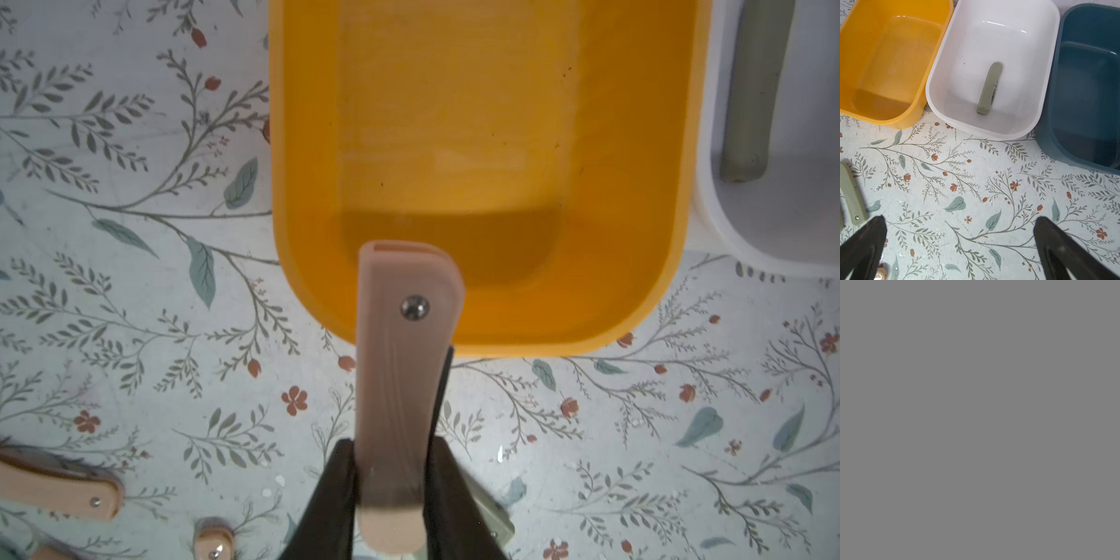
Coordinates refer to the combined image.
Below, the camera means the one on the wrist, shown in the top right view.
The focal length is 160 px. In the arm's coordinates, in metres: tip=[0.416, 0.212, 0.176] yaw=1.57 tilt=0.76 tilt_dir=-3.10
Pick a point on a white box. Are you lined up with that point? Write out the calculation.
White box: pixel (937, 80)
Where the gripper would land, going straight down: (964, 203)
Gap right in the picture ≈ -0.042 m
Gap up in the picture ≈ 0.173 m
Picture right, in the arm's axes = (cos(yaw), sin(yaw)) = (cos(1.57), sin(1.57)) = (0.001, 1.000)
Picture up, in the arm's axes = (-sin(yaw), cos(yaw)) = (-1.000, 0.001)
Move = gap right × picture right + gap up × picture up = -0.042 × (0.001, 1.000) + 0.173 × (-1.000, 0.001) = (-0.173, -0.042) m
Target = tip + move = (0.416, 0.212) + (-0.173, -0.042) = (0.243, 0.170) m
Distance to move = √((-0.173)² + (-0.042)²) = 0.178 m
Lined up (within 0.02 m)? 0.178 ≥ 0.02, so no
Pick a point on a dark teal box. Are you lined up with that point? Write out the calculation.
Dark teal box: pixel (1050, 96)
Where the gripper would land, going straight down: (964, 203)
Gap right in the picture ≈ 0.119 m
Gap up in the picture ≈ 0.133 m
Picture right, in the arm's axes = (cos(yaw), sin(yaw)) = (cos(1.57), sin(1.57)) = (0.001, 1.000)
Picture up, in the arm's axes = (-sin(yaw), cos(yaw)) = (-1.000, 0.001)
Move = gap right × picture right + gap up × picture up = 0.119 × (0.001, 1.000) + 0.133 × (-1.000, 0.001) = (-0.133, 0.119) m
Target = tip + move = (0.416, 0.212) + (-0.133, 0.119) = (0.283, 0.331) m
Distance to move = √((-0.133)² + 0.119²) = 0.178 m
Lined up (within 0.02 m)? 0.178 ≥ 0.02, so no
